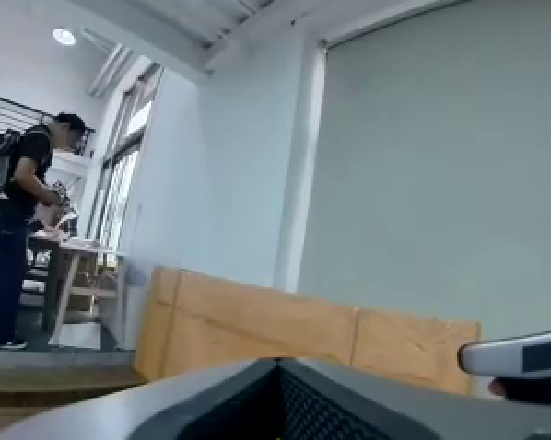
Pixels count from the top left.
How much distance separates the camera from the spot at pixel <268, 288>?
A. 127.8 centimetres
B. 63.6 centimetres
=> A
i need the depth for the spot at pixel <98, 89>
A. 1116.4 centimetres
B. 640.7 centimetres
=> B
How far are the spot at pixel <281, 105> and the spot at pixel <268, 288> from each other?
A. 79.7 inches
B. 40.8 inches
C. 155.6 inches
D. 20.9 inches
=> B
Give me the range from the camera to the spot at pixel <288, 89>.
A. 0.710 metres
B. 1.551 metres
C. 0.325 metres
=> B
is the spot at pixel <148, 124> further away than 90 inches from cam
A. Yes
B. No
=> A
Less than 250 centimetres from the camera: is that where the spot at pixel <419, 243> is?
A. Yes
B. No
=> A
